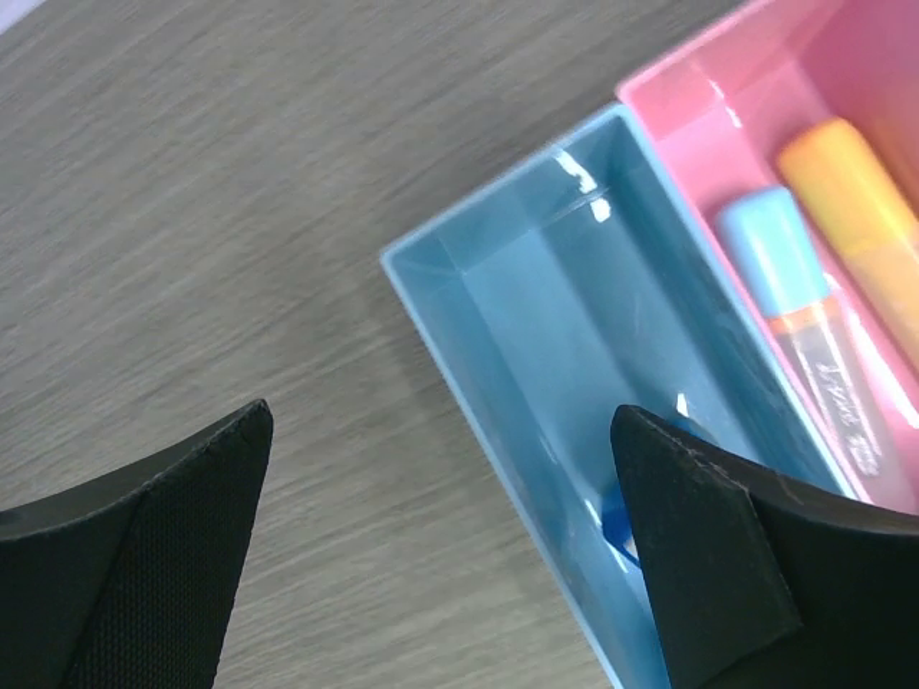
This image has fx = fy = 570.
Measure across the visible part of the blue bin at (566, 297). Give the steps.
Real span ≈ 7.2 cm
Edges: (500, 477), (754, 328)
Span in pixels = √((754 - 500)² + (477 - 328)²) = 294 px
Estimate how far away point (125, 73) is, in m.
0.251
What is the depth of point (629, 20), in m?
0.206
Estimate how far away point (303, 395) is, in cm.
23.7
